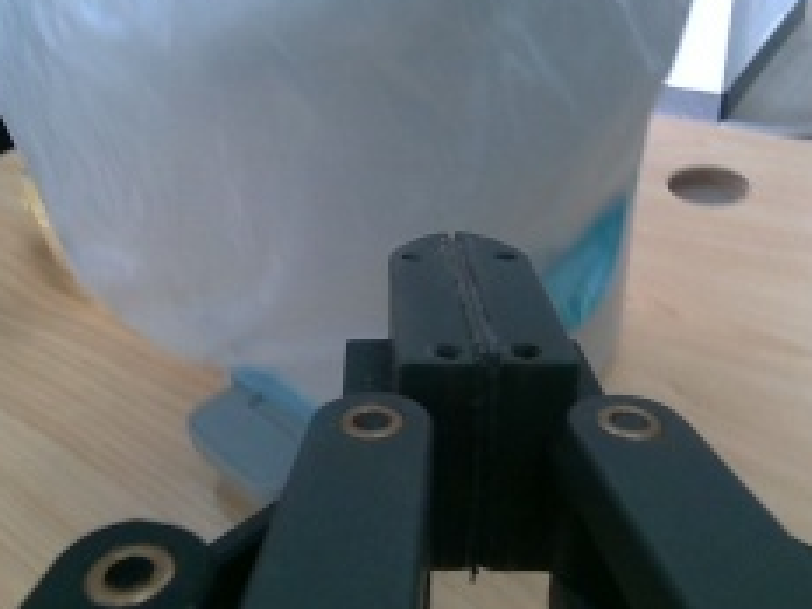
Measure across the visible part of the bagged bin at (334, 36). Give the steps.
True size ≈ 18.4 cm
Opposite edges: (8, 126), (645, 126)
Size in pixels = 645 - 8 = 637 px
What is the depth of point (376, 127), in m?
0.19
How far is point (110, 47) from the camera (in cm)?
17.0
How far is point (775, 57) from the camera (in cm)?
207.2
